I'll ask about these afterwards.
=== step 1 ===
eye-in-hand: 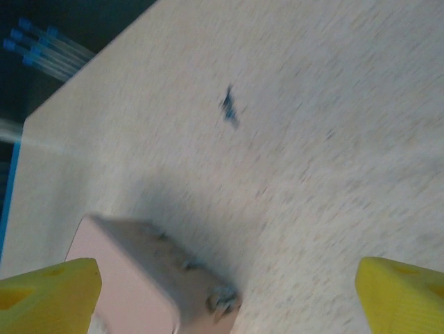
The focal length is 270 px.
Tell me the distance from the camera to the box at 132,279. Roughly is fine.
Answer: 9 inches
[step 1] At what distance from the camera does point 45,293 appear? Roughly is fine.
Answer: 3 inches
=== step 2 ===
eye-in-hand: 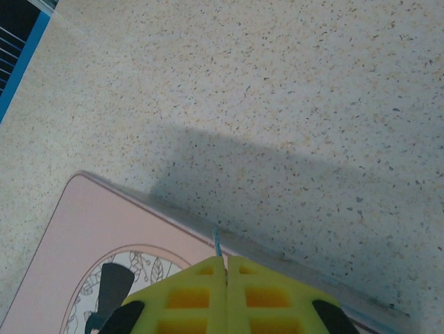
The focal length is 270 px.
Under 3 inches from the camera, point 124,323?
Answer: Yes
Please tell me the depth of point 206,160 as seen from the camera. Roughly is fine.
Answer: 10 inches
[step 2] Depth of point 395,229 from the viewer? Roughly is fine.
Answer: 7 inches
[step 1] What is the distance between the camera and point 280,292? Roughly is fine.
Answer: 9 inches
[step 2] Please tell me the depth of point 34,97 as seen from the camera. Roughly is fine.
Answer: 18 inches
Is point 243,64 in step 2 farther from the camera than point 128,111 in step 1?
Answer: No
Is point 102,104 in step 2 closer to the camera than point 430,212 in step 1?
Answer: No
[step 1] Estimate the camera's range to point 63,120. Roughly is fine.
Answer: 24 inches
